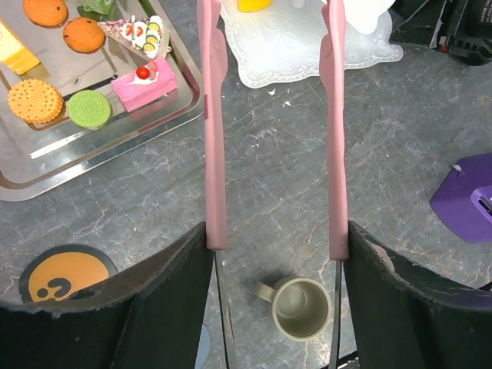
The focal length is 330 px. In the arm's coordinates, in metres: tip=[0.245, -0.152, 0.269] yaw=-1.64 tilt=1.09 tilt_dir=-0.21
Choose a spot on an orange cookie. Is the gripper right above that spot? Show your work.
Orange cookie: at (84, 38)
Where the gripper would land: (224, 240)
Error right in the picture ≈ -0.167 m
Error up in the picture ≈ 0.231 m
Picture right, in the arm's axes = (cos(yaw), sin(yaw)) = (cos(-1.64), sin(-1.64)) = (-0.069, -0.998)
Picture up, in the arm's axes = (-sin(yaw), cos(yaw)) = (0.998, -0.069)
Move = error right × picture right + error up × picture up = -0.167 × (-0.069, -0.998) + 0.231 × (0.998, -0.069) = (0.242, 0.151) m
Goal = tip + move = (0.245, -0.152) + (0.242, 0.151) = (0.487, -0.001) m
Length of the move = √(0.242² + 0.151²) = 0.285 m
Lined up (within 0.02 m)? 0.285 ≥ 0.02, so no
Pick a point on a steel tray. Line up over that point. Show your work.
Steel tray: at (23, 157)
Where the gripper would land: (224, 240)
Error right in the picture ≈ -0.217 m
Error up in the picture ≈ 0.088 m
Picture right, in the arm's axes = (cos(yaw), sin(yaw)) = (cos(-1.64), sin(-1.64)) = (-0.069, -0.998)
Picture up, in the arm's axes = (-sin(yaw), cos(yaw)) = (0.998, -0.069)
Move = error right × picture right + error up × picture up = -0.217 × (-0.069, -0.998) + 0.088 × (0.998, -0.069) = (0.103, 0.210) m
Goal = tip + move = (0.245, -0.152) + (0.103, 0.210) = (0.348, 0.058) m
Length of the move = √(0.103² + 0.210²) = 0.234 m
Lined up before moving (within 0.02 m)? 0.234 ≥ 0.02, so no
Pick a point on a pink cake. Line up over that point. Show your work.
Pink cake: at (143, 84)
Where the gripper would land: (224, 240)
Error right in the picture ≈ -0.096 m
Error up in the picture ≈ 0.167 m
Picture right, in the arm's axes = (cos(yaw), sin(yaw)) = (cos(-1.64), sin(-1.64)) = (-0.069, -0.998)
Picture up, in the arm's axes = (-sin(yaw), cos(yaw)) = (0.998, -0.069)
Move = error right × picture right + error up × picture up = -0.096 × (-0.069, -0.998) + 0.167 × (0.998, -0.069) = (0.173, 0.084) m
Goal = tip + move = (0.245, -0.152) + (0.173, 0.084) = (0.418, -0.068) m
Length of the move = √(0.173² + 0.084²) = 0.192 m
Lined up before moving (within 0.02 m)? 0.192 ≥ 0.02, so no
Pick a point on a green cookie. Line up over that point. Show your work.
Green cookie: at (89, 105)
Where the gripper would land: (224, 240)
Error right in the picture ≈ -0.155 m
Error up in the picture ≈ 0.149 m
Picture right, in the arm's axes = (cos(yaw), sin(yaw)) = (cos(-1.64), sin(-1.64)) = (-0.069, -0.998)
Picture up, in the arm's axes = (-sin(yaw), cos(yaw)) = (0.998, -0.069)
Move = error right × picture right + error up × picture up = -0.155 × (-0.069, -0.998) + 0.149 × (0.998, -0.069) = (0.159, 0.144) m
Goal = tip + move = (0.245, -0.152) + (0.159, 0.144) = (0.404, -0.008) m
Length of the move = √(0.159² + 0.144²) = 0.215 m
Lined up before moving (within 0.02 m)? 0.215 ≥ 0.02, so no
